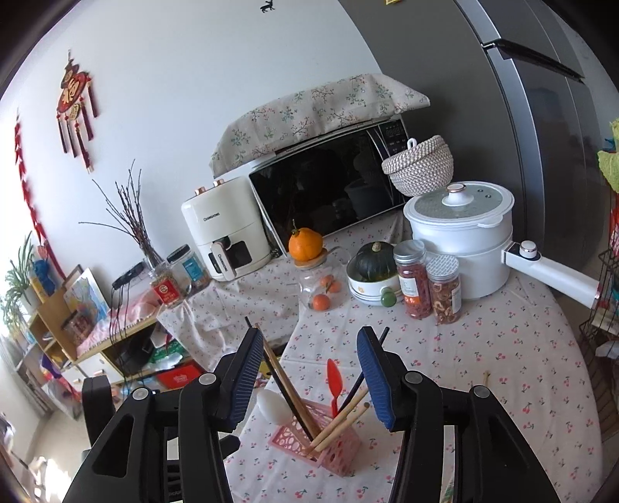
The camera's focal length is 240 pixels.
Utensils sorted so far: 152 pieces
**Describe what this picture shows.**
A robot gripper reaches over a table with a floral cloth, holding a pink basket of utensils, jars, squashes, a white pot and a microwave, with a grey fridge behind.

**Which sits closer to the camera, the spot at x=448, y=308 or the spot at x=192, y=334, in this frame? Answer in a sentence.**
It looks like the spot at x=448, y=308 is nearer.

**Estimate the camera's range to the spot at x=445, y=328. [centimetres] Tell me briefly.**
Depth: 37.7 centimetres.

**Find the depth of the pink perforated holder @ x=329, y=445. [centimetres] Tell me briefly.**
20.7 centimetres or so.

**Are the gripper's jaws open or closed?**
They are open.

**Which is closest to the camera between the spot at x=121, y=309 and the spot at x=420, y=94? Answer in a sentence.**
It looks like the spot at x=420, y=94 is nearer.

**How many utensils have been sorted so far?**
So far, 152 pieces have been sorted.

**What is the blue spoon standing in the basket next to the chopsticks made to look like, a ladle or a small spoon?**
The small spoon is red, not blue.

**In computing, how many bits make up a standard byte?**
A standard byte is made up of eight bits.

